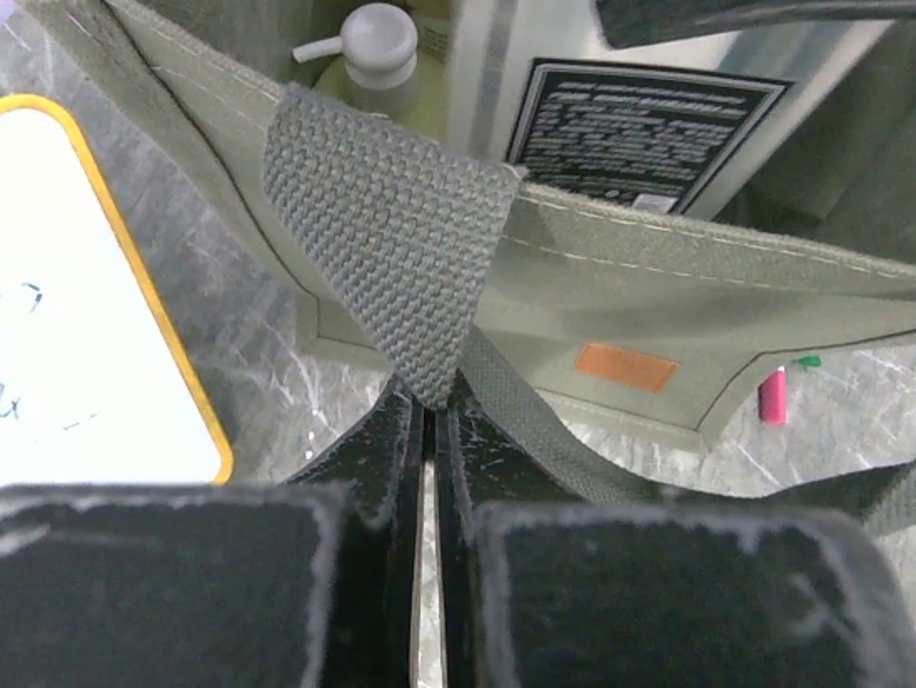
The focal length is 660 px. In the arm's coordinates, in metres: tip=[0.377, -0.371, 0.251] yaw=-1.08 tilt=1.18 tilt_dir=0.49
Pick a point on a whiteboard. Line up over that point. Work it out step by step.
Whiteboard: at (49, 371)
Where the gripper would land: (444, 374)
Offset right in the image: about -0.188 m
Offset up in the image: about 0.029 m
Image right, in the arm's axes = (cos(yaw), sin(yaw)) = (cos(-1.08), sin(-1.08)) = (0.471, -0.882)
Image up, in the arm's axes = (-sin(yaw), cos(yaw)) = (0.882, 0.471)
Move = offset right * image right + offset up * image up = -0.188 * (0.471, -0.882) + 0.029 * (0.882, 0.471) = (-0.063, 0.179) m
New position = tip + move = (0.377, -0.371) + (-0.063, 0.179) = (0.314, -0.192) m
Length of the move = sqrt((-0.063)^2 + 0.179^2) = 0.190 m
Already lined up (within 0.02 m)? 0.190 >= 0.02, so no
